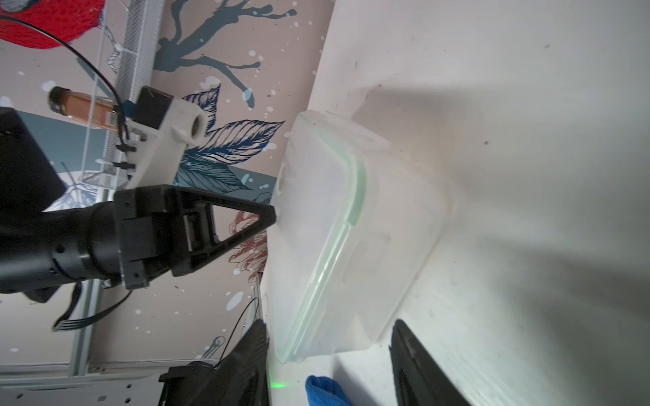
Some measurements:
How far does the camera sit from the spot at (206, 325)?
(A) 119 cm (B) 40 cm (C) 69 cm (D) 204 cm
C
The spot at (577, 282) or the spot at (206, 107): which one is farther away from the camera?
(A) the spot at (577, 282) (B) the spot at (206, 107)
B
Is the distance from the camera to the spot at (221, 149) greater than the distance to the spot at (531, 284)?
(A) Yes (B) No
A
Q: distance between the spot at (206, 107) and the spot at (221, 149)?
(A) 9 cm (B) 5 cm
A
Which one is more in the foreground, the spot at (248, 42) or the spot at (580, 46)?
(A) the spot at (248, 42) (B) the spot at (580, 46)
B
How far apart are the spot at (248, 42) and the spot at (531, 284) in real space, point to point?
(A) 194 cm (B) 61 cm (C) 344 cm (D) 109 cm
B
